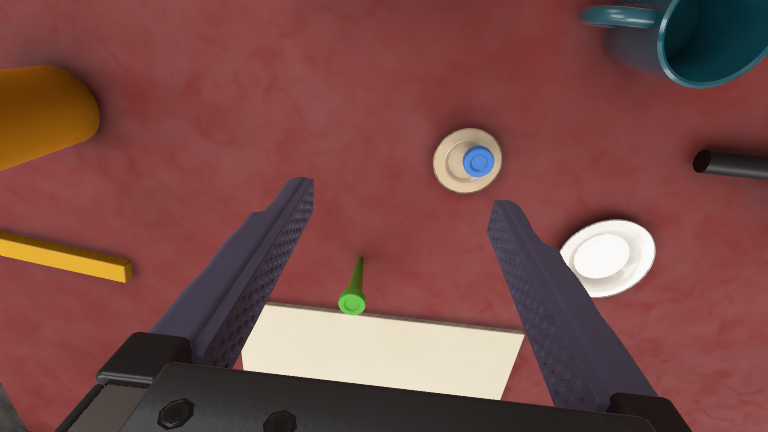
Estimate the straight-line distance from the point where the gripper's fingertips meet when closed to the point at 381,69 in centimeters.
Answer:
20.3

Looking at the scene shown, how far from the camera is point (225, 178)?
0.38 metres

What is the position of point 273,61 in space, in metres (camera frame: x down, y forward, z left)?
(-0.139, 0.328, 0.099)

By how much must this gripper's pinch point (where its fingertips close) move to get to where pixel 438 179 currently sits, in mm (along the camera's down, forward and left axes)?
(-31, 194, -46)

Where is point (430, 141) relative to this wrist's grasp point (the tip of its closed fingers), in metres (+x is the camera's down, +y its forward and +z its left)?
(-0.067, 0.186, -0.037)

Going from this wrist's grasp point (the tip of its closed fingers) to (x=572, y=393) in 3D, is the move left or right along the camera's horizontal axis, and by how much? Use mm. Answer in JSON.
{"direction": "right", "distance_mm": 35}

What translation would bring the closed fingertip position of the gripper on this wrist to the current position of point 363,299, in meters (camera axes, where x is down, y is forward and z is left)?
(0.084, 0.179, 0.028)

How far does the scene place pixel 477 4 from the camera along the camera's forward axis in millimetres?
300

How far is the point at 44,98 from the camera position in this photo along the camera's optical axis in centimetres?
30.3

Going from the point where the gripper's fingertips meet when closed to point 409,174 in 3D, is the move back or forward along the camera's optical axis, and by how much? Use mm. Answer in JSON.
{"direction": "forward", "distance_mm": 203}

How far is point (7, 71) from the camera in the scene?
29.7 centimetres

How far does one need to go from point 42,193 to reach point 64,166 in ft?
0.17

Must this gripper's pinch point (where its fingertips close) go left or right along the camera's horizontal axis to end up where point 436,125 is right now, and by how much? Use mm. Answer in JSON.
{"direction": "right", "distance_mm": 41}

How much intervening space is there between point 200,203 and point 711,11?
0.48 metres

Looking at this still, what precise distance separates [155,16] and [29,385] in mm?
608

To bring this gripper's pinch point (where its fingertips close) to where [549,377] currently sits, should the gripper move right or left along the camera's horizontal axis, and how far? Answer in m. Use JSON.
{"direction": "right", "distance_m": 0.035}

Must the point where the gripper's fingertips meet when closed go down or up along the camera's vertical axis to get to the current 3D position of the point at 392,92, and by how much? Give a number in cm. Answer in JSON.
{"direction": "up", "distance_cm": 10.8}

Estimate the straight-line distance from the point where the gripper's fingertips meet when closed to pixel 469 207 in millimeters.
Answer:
231

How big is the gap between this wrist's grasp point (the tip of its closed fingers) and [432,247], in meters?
0.25

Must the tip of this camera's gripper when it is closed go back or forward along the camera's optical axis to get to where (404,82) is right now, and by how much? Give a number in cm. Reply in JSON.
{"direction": "forward", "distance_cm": 16.2}
